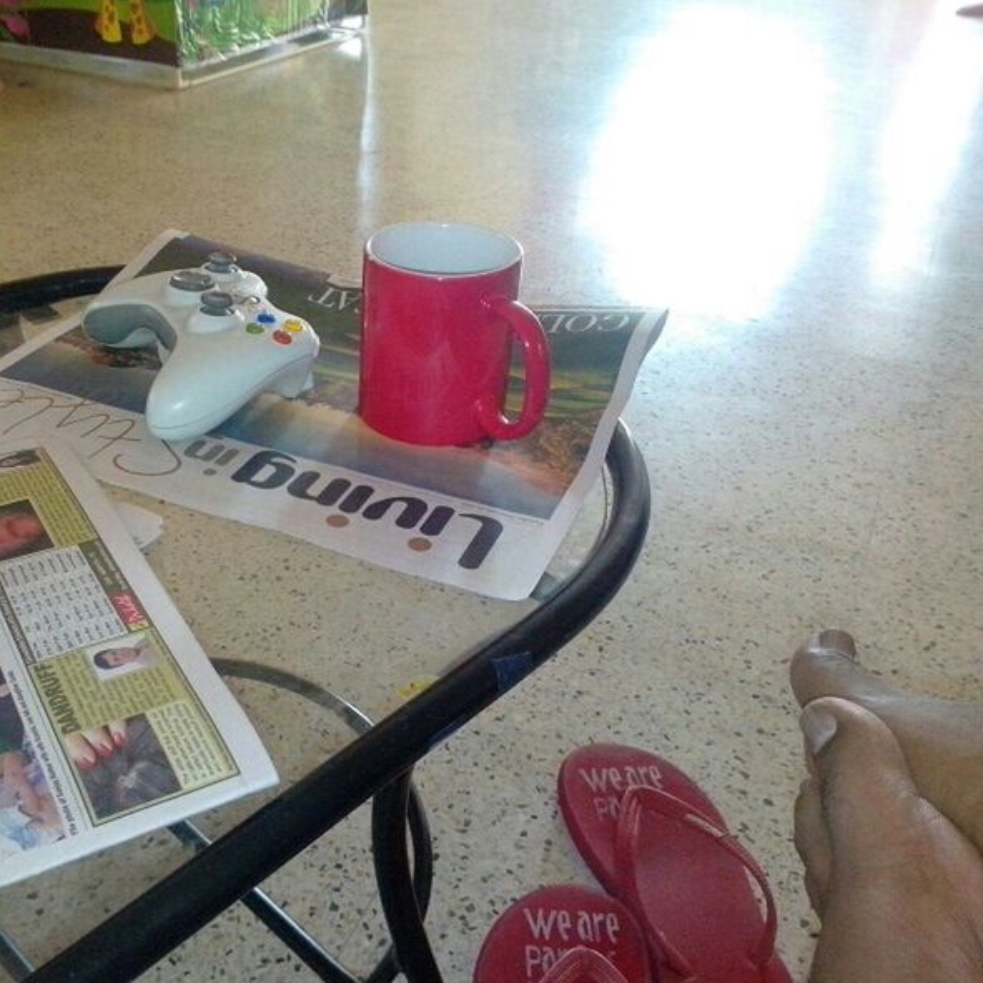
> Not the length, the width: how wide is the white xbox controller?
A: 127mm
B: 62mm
A
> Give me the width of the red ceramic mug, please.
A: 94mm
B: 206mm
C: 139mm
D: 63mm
A
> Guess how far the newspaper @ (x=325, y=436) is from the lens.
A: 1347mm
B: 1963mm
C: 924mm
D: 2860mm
C
